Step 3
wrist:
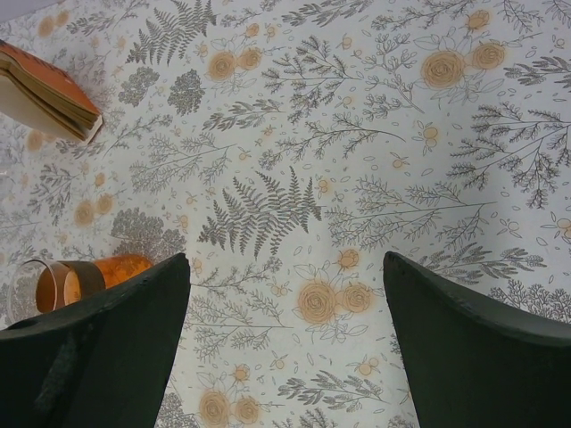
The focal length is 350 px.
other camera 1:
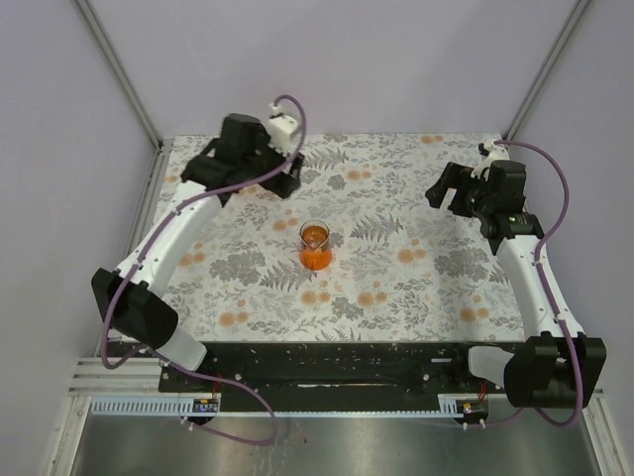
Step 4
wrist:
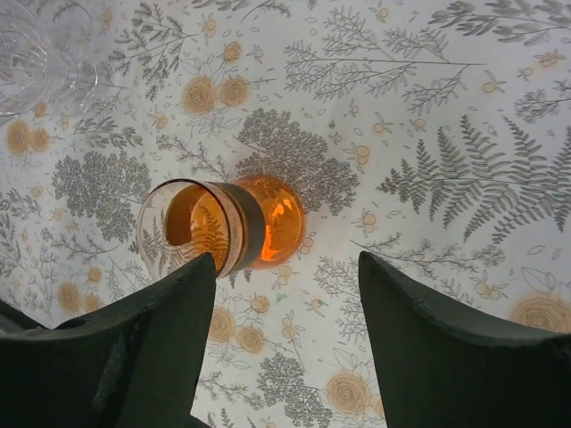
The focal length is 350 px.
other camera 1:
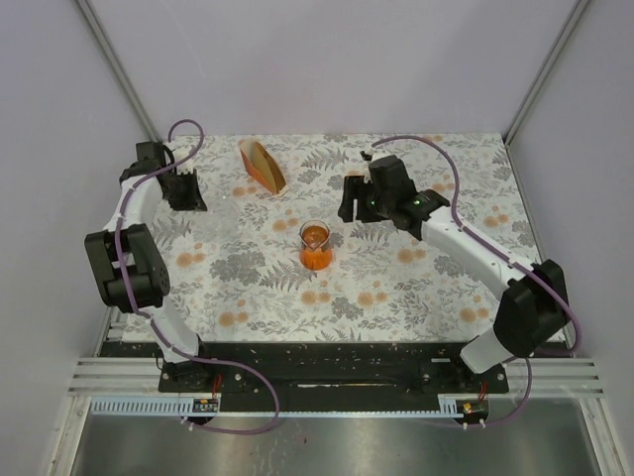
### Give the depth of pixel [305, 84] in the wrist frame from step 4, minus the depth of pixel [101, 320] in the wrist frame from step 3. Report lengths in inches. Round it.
9

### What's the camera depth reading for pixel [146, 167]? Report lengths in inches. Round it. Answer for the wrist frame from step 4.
15

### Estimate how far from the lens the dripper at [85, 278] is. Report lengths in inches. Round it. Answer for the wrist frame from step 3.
14

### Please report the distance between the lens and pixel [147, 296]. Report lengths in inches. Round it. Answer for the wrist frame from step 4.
4

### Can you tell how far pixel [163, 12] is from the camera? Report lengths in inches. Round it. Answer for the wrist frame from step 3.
19

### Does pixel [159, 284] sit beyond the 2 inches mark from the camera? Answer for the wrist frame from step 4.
Yes.

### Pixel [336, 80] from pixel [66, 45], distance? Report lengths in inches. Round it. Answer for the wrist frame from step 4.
13

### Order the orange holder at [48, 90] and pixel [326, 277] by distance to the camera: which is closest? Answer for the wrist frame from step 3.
pixel [326, 277]

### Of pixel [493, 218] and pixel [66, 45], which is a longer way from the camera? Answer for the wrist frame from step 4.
pixel [66, 45]

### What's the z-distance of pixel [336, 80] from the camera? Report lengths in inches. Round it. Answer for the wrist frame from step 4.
12

